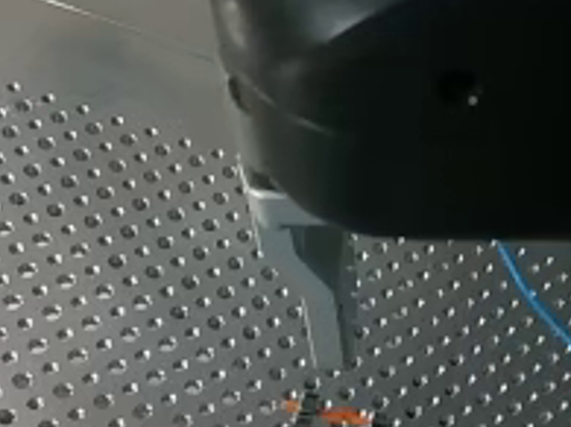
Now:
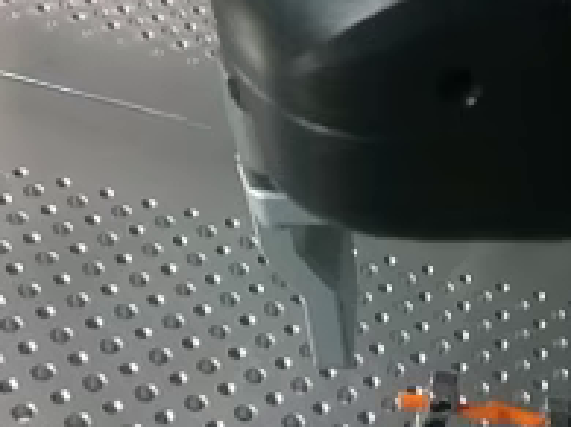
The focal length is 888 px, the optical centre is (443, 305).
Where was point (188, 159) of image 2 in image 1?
[185, 89]
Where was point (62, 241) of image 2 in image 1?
[80, 165]
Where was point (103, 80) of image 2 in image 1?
[116, 4]
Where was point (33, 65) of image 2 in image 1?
out of view
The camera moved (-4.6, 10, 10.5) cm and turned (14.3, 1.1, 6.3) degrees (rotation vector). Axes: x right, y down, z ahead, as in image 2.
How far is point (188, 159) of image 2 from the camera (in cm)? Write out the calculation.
Same point in image 1: (185, 89)
Lens distortion: small
Without the rotation = (185, 89) rotated by (-14.3, -1.1, -6.3) degrees = (163, 343)
Parallax in y = 343 − 159 = 184 px
Pixels from centre = 343 − 305 = 38 px
Depth = (focal length × move down − pixels from centre × move ahead) ÷ parallax = (888 × 10 − 38 × 10.5) ÷ 184 = (8880 − 399) ÷ 184 = 8481 ÷ 184 = 46.1 cm
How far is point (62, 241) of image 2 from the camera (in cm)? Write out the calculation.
Same point in image 1: (80, 165)
Lens distortion: small
Without the rotation = (80, 165) rotated by (-14.3, -1.1, -6.3) degrees = (60, 429)
Parallax in y = 429 − 241 = 188 px
Pixels from centre = 429 − 305 = 124 px
Depth = (focal length × move down − pixels from centre × move ahead) ÷ parallax = (888 × 10 − 124 × 10.5) ÷ 188 = (8880 − 1302) ÷ 188 = 7578 ÷ 188 = 40.3 cm
